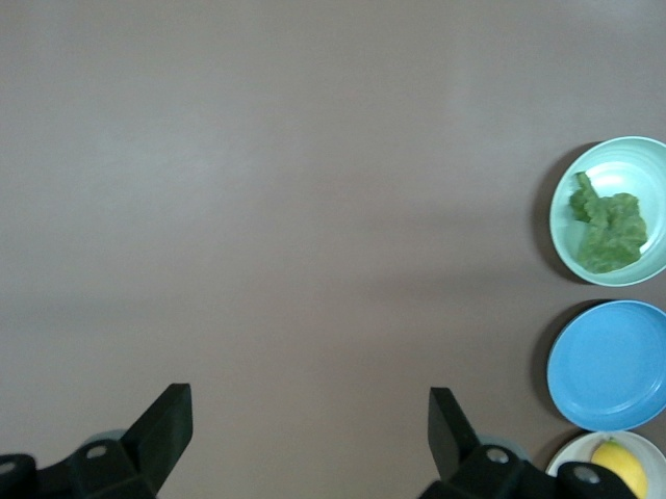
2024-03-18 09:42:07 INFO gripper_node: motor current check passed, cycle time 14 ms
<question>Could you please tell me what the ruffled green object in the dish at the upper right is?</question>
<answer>It looks like a piece of leafy lettuce.</answer>
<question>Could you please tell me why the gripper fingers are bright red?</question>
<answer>They're actually black.</answer>
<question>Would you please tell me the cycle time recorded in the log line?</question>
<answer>14 ms</answer>
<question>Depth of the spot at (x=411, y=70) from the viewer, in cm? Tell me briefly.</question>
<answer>It's about 51.7cm away.</answer>
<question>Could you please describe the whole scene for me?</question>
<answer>The view looks down on a plain greyish-beige surface, with three round dishes along the right side. One holds a leafy green item, one is empty, and one holds a yellow item. Two black gripper fingers reach in from the bottom edge.</answer>
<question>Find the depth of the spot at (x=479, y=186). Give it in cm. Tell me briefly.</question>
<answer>It's roughly 54.4cm from the lens.</answer>
